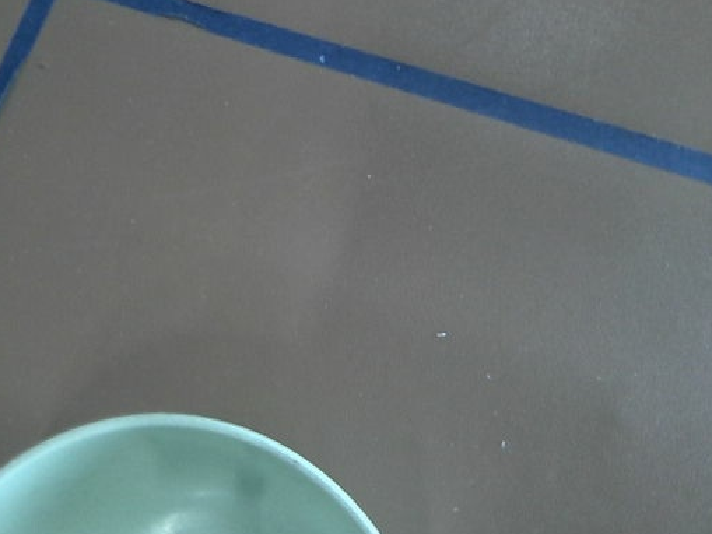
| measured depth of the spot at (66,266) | 8.9 inches |
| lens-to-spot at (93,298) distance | 8.8 inches |
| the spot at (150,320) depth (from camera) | 8.7 inches |
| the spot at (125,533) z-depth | 7.9 inches |
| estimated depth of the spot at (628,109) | 8.9 inches |
